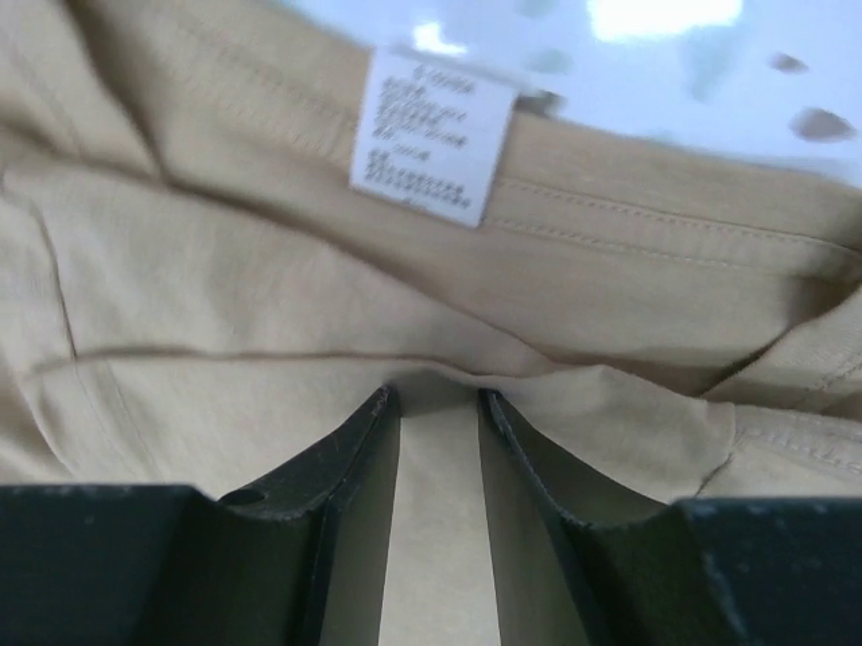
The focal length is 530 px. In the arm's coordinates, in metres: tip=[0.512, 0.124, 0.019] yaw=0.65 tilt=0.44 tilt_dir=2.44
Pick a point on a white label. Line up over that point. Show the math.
White label: at (435, 117)
Where the gripper would land: (438, 389)
Offset right in the picture ≈ 0.000 m
Offset up in the picture ≈ 0.073 m
Picture right, in the arm's axes = (cos(yaw), sin(yaw)) = (cos(0.65), sin(0.65)) = (0.796, 0.605)
Picture up, in the arm's axes = (-sin(yaw), cos(yaw)) = (-0.605, 0.796)
Move = offset right × picture right + offset up × picture up = 0.000 × (0.796, 0.605) + 0.073 × (-0.605, 0.796) = (-0.044, 0.058) m
New position = tip + move = (0.512, 0.124) + (-0.044, 0.058) = (0.468, 0.182) m
Length of the move = √((-0.044)² + 0.058²) = 0.073 m
Lined up before the move (within 0.02 m)? 0.073 ≥ 0.02, so no
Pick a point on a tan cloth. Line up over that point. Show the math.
Tan cloth: at (202, 288)
Where the gripper would land: (438, 389)
Offset right in the picture ≈ -0.063 m
Offset up in the picture ≈ 0.029 m
Picture right, in the arm's axes = (cos(yaw), sin(yaw)) = (cos(0.65), sin(0.65)) = (0.796, 0.605)
Picture up, in the arm's axes = (-sin(yaw), cos(yaw)) = (-0.605, 0.796)
Move = offset right × picture right + offset up × picture up = -0.063 × (0.796, 0.605) + 0.029 × (-0.605, 0.796) = (-0.068, -0.015) m
New position = tip + move = (0.512, 0.124) + (-0.068, -0.015) = (0.444, 0.109) m
Length of the move = √((-0.068)² + (-0.015)²) = 0.070 m
Lined up before the move (within 0.02 m)? 0.070 ≥ 0.02, so no
